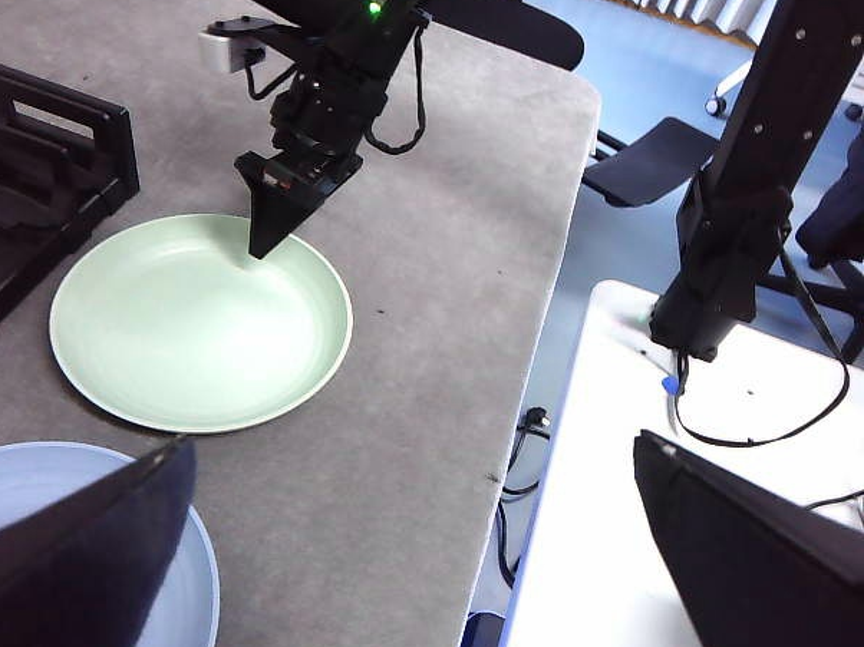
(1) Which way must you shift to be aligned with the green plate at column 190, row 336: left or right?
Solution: left
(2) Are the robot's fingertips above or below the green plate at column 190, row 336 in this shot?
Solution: below
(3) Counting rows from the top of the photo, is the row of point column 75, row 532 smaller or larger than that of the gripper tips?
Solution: larger
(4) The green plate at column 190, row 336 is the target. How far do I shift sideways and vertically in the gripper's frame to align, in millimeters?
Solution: 163 mm left, then 102 mm down
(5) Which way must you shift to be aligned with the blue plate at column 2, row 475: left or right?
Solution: left
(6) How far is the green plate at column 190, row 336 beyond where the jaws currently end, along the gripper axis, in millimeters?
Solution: 325 mm
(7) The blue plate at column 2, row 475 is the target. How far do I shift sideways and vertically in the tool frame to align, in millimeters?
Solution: 233 mm left, then 138 mm down
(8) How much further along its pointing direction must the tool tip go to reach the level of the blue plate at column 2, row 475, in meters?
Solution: 0.20 m
